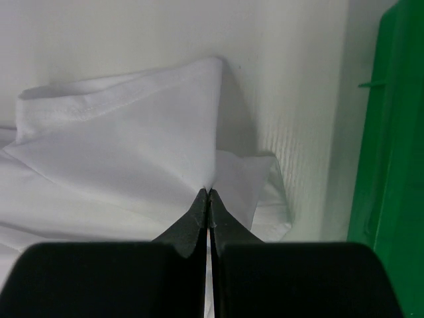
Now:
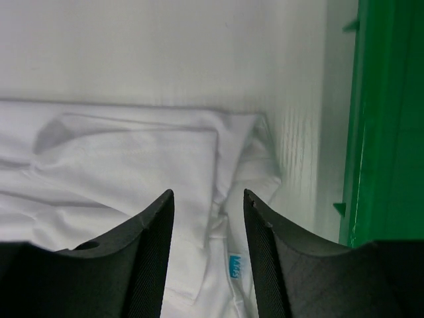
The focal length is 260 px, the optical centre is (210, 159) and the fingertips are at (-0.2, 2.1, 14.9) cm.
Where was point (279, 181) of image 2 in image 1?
[290, 226]
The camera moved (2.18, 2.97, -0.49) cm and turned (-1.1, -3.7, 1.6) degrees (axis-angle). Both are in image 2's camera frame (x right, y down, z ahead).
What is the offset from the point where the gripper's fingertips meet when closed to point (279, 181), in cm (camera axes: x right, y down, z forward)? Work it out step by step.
Match in image 1: (290, 226)
Lens distortion: small
Corrected for the turn = (290, 226) rotated by (1.1, 3.7, -1.6) degrees = (310, 220)
Disparity in y = 220 − 181 = 39 px
Pixels from centre = 220 − 159 = 61 px
Depth = (focal length × move down − pixels from centre × move ahead) / disparity = (260 × 2.97 − 61 × (-0.49)) / 39 = (772.2 − (-29.89)) / 39 = 802.09 / 39 = 20.6 cm
Right of the camera = (x − centre x) × depth / focal length = (279 − 210) × 20.6 / 260 = 5.5 cm
Down from the camera = (y − centre y) × depth / focal length = (181 − 159) × 20.6 / 260 = 1.7 cm
From the fingertips = (right, down, depth) − fingertips = (5.5, 1.7, 20.6) − (-0.2, 2.1, 14.9) = (5.7, -0.4, 5.7) cm
Would the fingertips close on that exact spot? no
